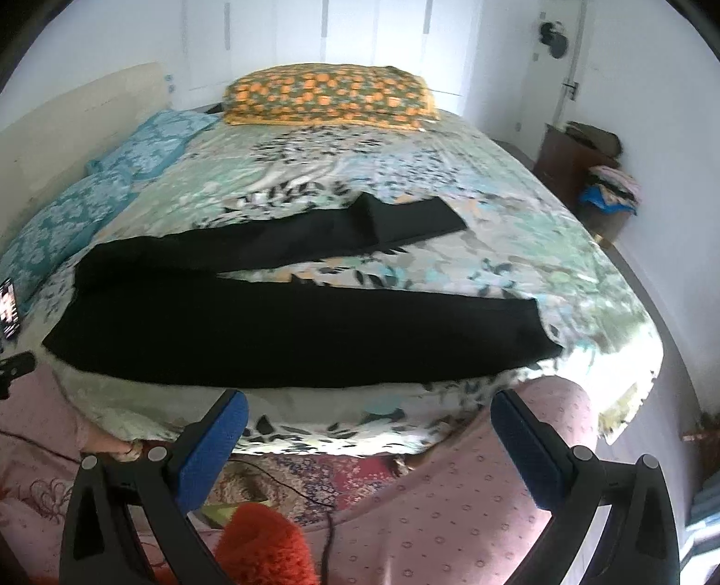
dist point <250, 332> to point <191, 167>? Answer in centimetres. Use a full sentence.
A straight line from point <250, 332> to point <191, 167> would be 85.1 cm long.

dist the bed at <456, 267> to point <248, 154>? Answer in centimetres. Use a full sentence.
A straight line from the bed at <456, 267> to point <248, 154> would be 85.1 cm long.

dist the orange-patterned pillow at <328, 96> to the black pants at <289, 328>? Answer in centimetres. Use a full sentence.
A straight line from the orange-patterned pillow at <328, 96> to the black pants at <289, 328> would be 108.4 cm long.

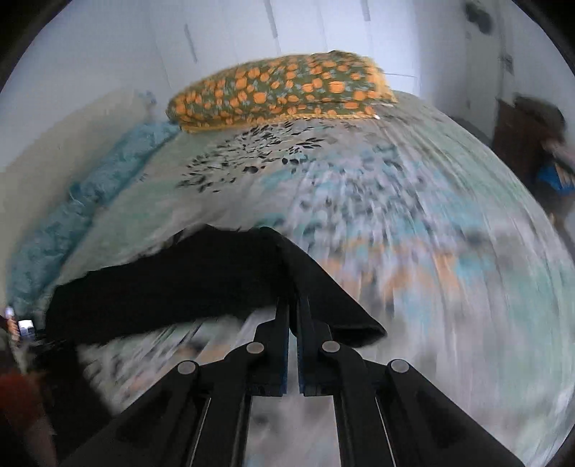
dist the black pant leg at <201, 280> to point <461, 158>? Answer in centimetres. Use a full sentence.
A straight line from the black pant leg at <201, 280> to point <461, 158> would be 67.1 cm long.

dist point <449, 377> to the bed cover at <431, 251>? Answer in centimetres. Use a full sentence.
A straight line from point <449, 377> to the bed cover at <431, 251> would be 18.2 cm long.

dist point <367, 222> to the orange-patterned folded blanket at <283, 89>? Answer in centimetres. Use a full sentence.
A straight line from point <367, 222> to the orange-patterned folded blanket at <283, 89> would be 63.8 cm long.

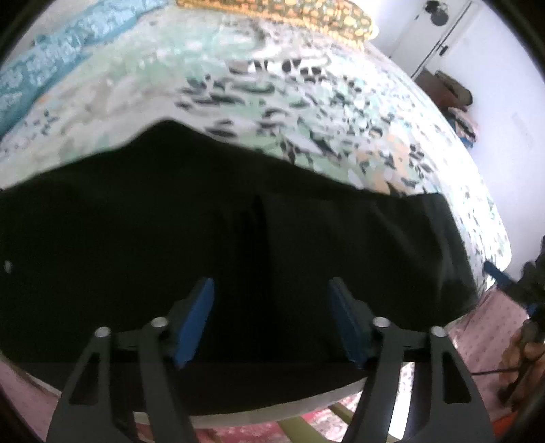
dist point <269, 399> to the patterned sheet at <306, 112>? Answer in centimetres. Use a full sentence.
A straight line from point <269, 399> to the patterned sheet at <306, 112> would be 36.9 cm long.

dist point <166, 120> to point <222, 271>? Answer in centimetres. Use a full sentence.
A straight line from point <166, 120> to point <222, 271> would be 15.6 cm long.

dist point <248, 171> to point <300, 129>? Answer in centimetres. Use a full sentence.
A straight line from point <248, 171> to point <300, 129> would be 13.8 cm long.

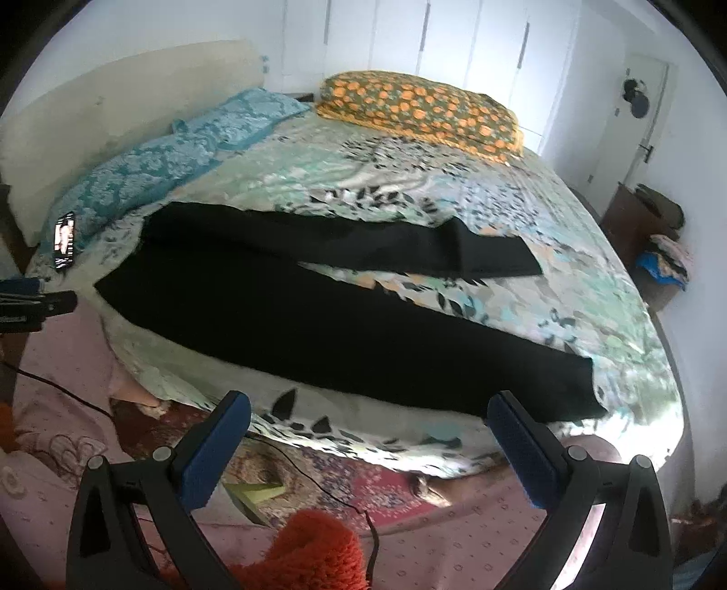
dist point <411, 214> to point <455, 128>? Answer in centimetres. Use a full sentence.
A straight line from point <411, 214> to point <455, 128> would be 70.9 cm long.

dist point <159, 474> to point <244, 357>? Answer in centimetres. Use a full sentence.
A straight line from point <159, 474> to point <244, 357> would be 31.0 cm long.

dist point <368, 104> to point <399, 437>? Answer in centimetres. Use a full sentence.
A straight line from point <368, 104> to point <399, 437> would be 125.9 cm long.

